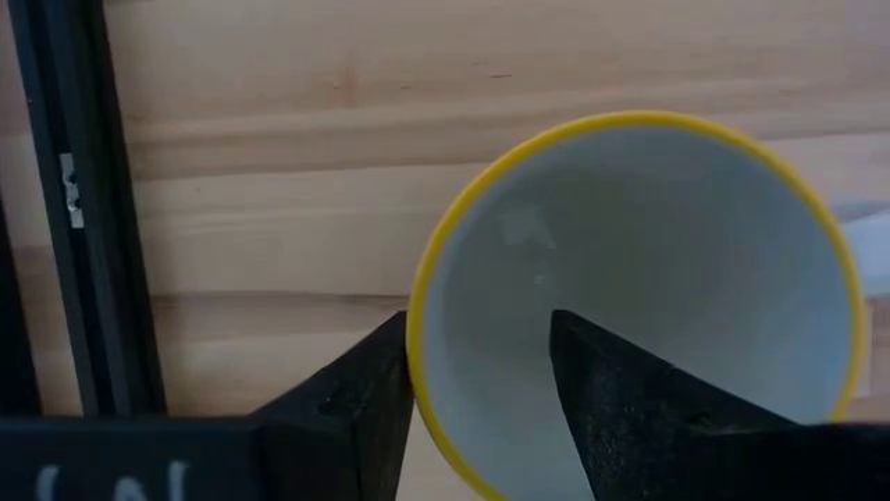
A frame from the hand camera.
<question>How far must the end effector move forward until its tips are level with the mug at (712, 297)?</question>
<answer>1.9 centimetres</answer>
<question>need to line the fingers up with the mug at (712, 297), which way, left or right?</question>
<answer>right</answer>
